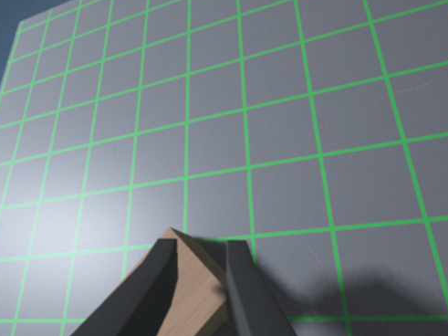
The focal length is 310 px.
You're looking through the wrist camera. How would you move to aim straight at the block? Reply in plain English.
Answer:
Relative to where the gripper currently aims, the block lies 0.9 centimeters left and 3.1 centimeters down.
What's the horizontal offset of the spot at pixel (219,66) from the tool tip in this view? Reply in plain English.
Answer:
The left/right displacement of the spot at pixel (219,66) relative to the tool tip is 0.5 centimeters right.
Along the tool's pointing axis, how far past the tip is the spot at pixel (219,66)? Reply in plain English.
Answer:
To be level with the spot at pixel (219,66), the gripper must still advance 12.8 centimeters.
From the fingertips, how far forward (along the gripper axis) is the spot at pixel (317,72)? Reply in plain English.
Answer:
For the fingertips to be even with the spot at pixel (317,72), the arm must advance 9.5 centimeters.
does the gripper's pointing line pass within 2 centimeters of the spot at pixel (268,147)
Write 1 for yes and 0 for no.
Answer:
0
